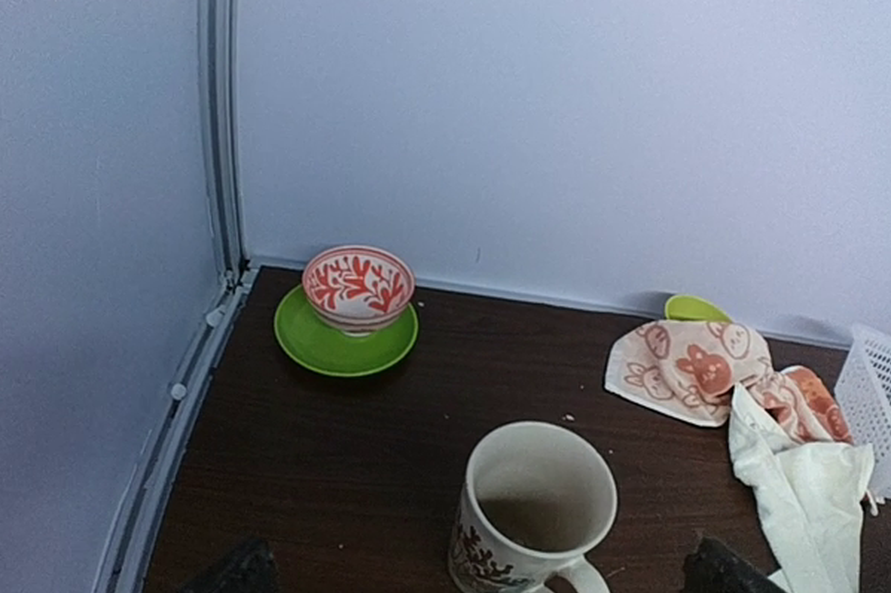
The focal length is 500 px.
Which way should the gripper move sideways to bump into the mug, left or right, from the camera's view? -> right
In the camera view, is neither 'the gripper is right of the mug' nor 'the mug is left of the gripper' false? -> no
